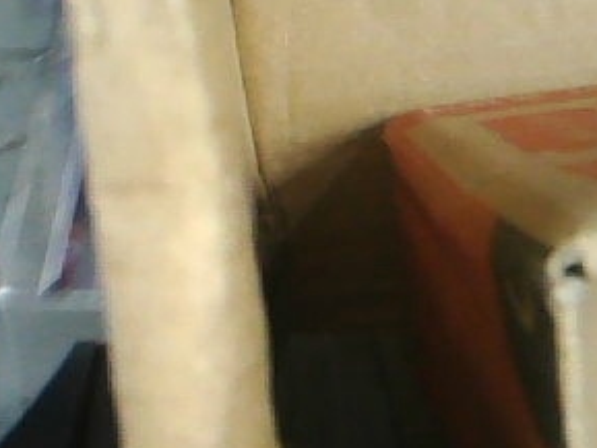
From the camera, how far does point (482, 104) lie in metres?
0.233

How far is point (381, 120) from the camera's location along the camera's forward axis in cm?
24.1

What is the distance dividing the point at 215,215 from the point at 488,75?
0.187 metres

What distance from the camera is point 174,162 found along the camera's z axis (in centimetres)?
6.5

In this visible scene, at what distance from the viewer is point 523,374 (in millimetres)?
112

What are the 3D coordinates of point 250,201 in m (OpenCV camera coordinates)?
(-0.011, -0.005, 0.237)

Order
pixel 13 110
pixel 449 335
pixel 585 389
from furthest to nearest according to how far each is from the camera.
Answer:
pixel 13 110
pixel 585 389
pixel 449 335

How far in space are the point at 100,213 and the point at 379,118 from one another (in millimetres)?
178

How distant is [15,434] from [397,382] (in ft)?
0.113

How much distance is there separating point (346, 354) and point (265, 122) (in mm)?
149

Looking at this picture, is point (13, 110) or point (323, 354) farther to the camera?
point (13, 110)

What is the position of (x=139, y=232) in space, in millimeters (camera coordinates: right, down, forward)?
(-10, 1, 66)

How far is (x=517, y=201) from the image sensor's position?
114mm

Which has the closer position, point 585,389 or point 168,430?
point 168,430

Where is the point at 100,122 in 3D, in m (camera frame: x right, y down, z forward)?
(-0.013, -0.006, 0.064)

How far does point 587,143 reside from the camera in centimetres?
13.8

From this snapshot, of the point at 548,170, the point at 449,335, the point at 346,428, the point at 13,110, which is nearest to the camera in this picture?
the point at 346,428

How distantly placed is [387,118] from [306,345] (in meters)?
0.146

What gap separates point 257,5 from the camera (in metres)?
0.238

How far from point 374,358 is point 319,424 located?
12 millimetres

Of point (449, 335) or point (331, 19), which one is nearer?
point (449, 335)

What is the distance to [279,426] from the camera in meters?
0.087

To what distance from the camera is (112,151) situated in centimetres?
6.5
